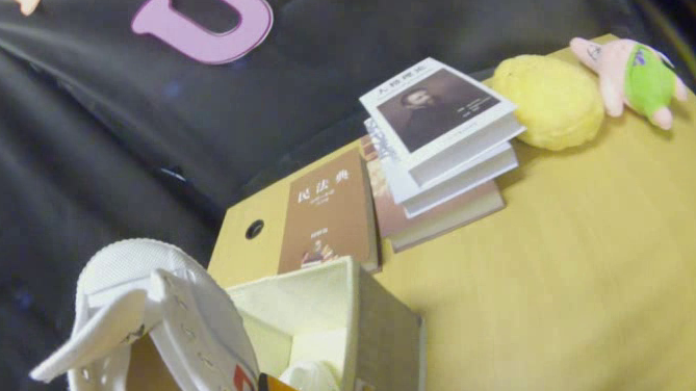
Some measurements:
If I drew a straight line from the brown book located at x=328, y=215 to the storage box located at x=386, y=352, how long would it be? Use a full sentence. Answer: A string stretched from the brown book located at x=328, y=215 to the storage box located at x=386, y=352 would measure 12.7 in.
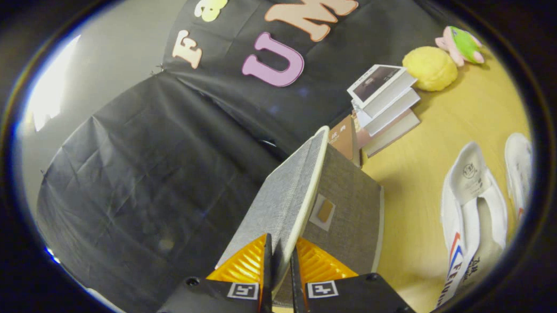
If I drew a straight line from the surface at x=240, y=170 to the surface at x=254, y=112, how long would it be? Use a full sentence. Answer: A string stretched from the surface at x=240, y=170 to the surface at x=254, y=112 would measure 17.3 in.
